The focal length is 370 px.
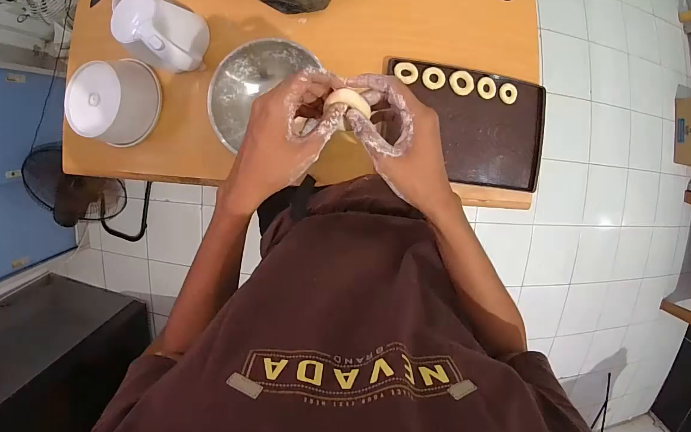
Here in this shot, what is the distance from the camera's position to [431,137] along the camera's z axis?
34.2cm

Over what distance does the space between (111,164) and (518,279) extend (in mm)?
1649

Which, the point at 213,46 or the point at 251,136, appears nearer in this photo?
the point at 251,136

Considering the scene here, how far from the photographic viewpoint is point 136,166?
2.575 feet

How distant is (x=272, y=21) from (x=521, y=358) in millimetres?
761

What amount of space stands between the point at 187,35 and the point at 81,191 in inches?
40.50

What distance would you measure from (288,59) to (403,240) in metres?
0.468

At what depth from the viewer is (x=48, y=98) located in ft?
3.212

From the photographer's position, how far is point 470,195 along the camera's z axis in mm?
768

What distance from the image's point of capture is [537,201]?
1.487 metres

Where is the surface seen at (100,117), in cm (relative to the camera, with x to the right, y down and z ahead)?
(-50.9, -19.9, 61.9)

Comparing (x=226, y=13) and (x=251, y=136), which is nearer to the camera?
(x=251, y=136)

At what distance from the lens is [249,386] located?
220 millimetres

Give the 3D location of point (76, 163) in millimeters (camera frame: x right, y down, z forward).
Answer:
(-704, -124, 765)

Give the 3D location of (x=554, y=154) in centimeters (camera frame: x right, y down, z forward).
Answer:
(94.4, -25.0, 143.3)

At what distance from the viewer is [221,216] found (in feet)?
1.160

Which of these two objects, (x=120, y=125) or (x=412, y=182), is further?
(x=120, y=125)

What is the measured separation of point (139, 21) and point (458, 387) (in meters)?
0.691

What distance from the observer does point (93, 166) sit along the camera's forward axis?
772mm

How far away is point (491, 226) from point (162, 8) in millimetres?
1449

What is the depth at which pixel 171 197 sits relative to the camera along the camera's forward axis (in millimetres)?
1465
